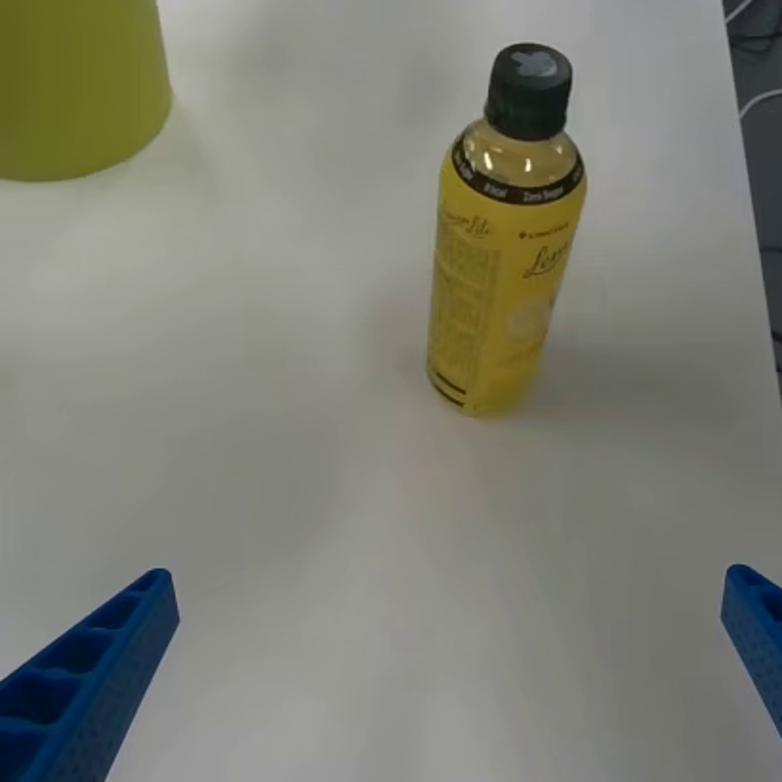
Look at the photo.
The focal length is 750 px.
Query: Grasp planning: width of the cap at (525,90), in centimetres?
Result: Probably around 2.9 centimetres.
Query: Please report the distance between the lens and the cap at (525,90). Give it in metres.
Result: The depth is 0.268 metres.
